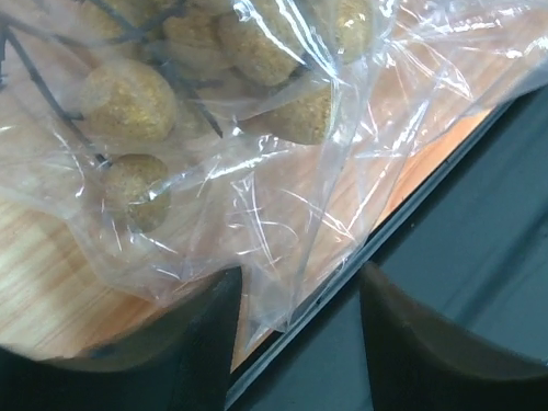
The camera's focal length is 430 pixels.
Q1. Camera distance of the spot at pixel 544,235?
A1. About 21.5 cm

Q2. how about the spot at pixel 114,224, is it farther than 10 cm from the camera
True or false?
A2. True

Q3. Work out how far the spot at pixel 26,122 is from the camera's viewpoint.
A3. About 13.9 cm

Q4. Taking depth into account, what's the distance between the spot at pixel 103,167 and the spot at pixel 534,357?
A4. About 22.5 cm

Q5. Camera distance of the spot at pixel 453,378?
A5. About 5.6 cm

